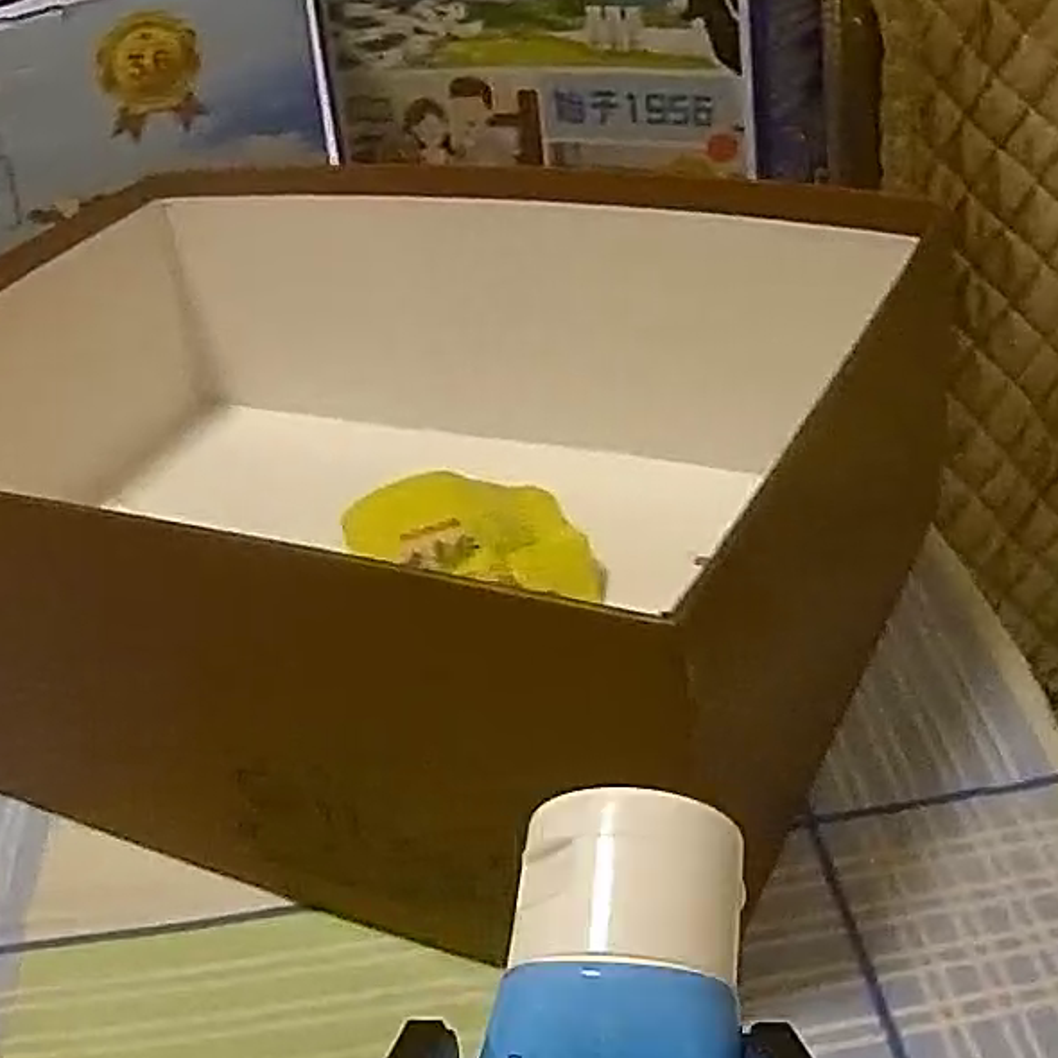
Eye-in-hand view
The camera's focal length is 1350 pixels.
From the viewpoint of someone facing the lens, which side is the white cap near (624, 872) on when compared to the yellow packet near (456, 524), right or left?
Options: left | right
left
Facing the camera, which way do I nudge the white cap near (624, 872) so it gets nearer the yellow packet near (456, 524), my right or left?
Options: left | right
right
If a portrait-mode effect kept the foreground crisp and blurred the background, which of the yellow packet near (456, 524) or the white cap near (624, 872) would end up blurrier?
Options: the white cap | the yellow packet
the yellow packet
